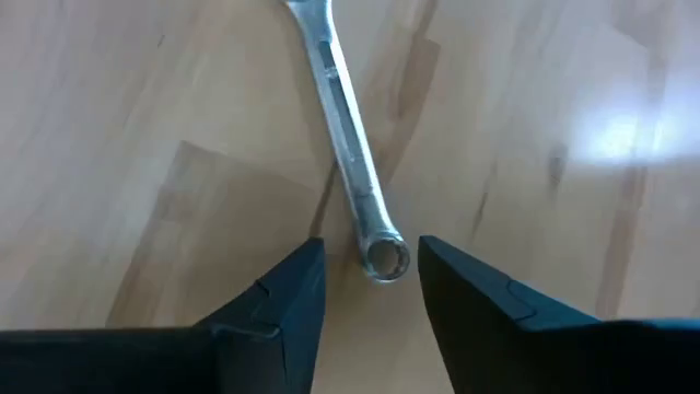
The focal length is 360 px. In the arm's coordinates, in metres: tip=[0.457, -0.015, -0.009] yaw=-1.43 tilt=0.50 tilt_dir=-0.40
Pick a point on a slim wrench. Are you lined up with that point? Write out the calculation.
Slim wrench: pixel (383, 244)
Spot straight below the gripper: (379, 253)
Offset right in the picture ≈ 0.001 m
Offset up in the picture ≈ 0.003 m
Picture right, in the arm's axes = (cos(yaw), sin(yaw)) = (cos(-1.43), sin(-1.43)) = (0.140, -0.990)
Picture up, in the arm's axes = (-sin(yaw), cos(yaw)) = (0.990, 0.140)
Move = offset right × picture right + offset up × picture up = 0.001 × (0.140, -0.990) + 0.003 × (0.990, 0.140) = (0.003, -0.001) m
Goal = tip + move = (0.457, -0.015) + (0.003, -0.001) = (0.460, -0.016) m
Length of the move = √(0.003² + (-0.001)²) = 0.003 m
Lined up (within 0.02 m)? 0.003 < 0.02, so yes
